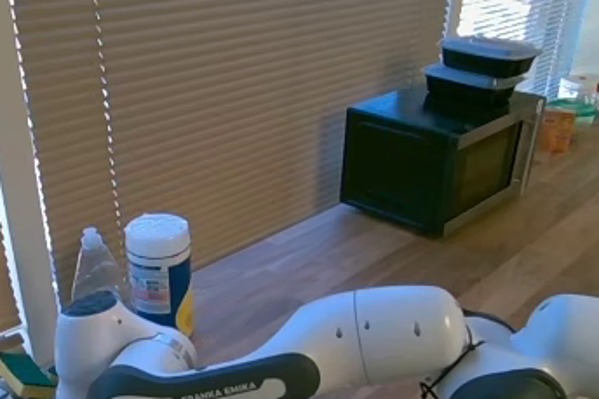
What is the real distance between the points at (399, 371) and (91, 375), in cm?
36.2
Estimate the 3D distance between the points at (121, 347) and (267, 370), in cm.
20.7
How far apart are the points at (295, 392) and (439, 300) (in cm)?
18.2
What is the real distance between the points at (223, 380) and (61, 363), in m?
0.227
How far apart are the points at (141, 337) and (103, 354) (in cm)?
5.1
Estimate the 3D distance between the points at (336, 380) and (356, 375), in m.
0.022
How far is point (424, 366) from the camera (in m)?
0.756
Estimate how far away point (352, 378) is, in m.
0.770
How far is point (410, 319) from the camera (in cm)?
73.9
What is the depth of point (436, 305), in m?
0.740
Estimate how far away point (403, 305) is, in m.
0.747
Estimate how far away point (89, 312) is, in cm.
83.2
